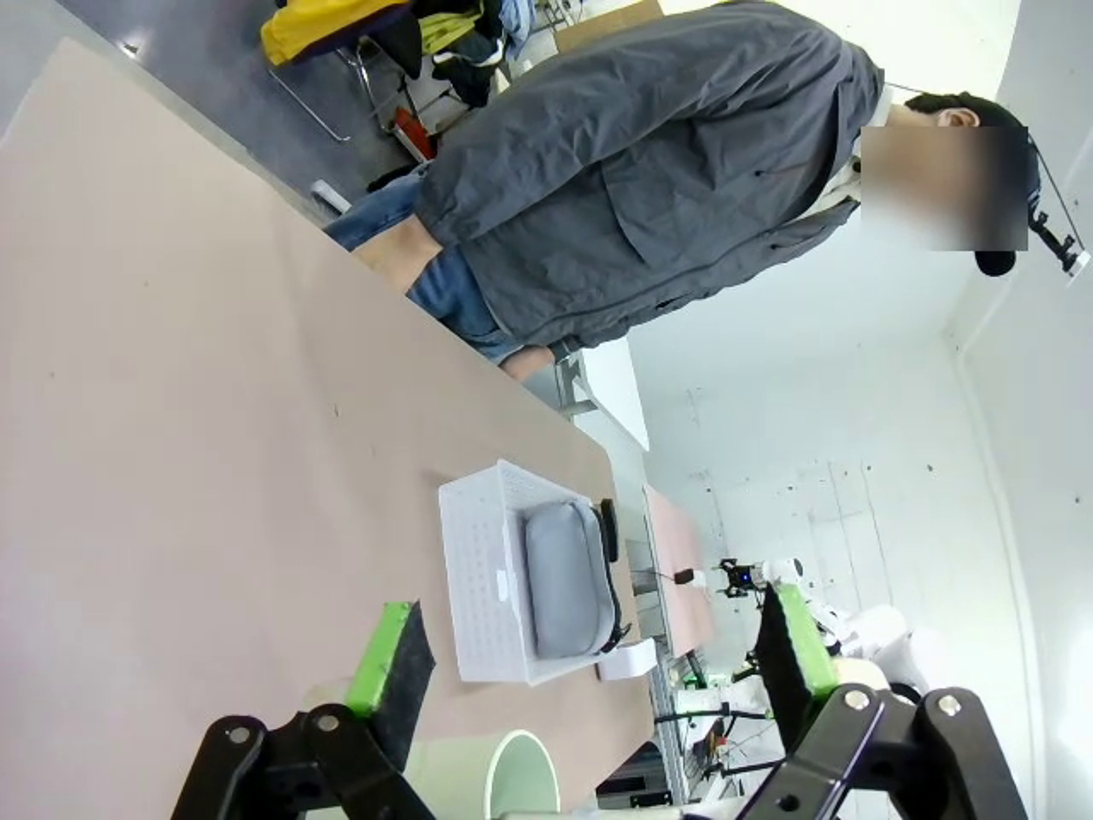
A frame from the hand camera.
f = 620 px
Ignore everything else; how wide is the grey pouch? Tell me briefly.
Around 9.7cm, I'd say.
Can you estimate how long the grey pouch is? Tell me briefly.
Best guess, 18.5cm.
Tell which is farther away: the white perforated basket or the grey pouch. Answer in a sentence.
The grey pouch is the farther one.
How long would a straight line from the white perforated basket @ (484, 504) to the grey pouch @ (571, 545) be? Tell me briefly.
Around 18.0cm, point to point.
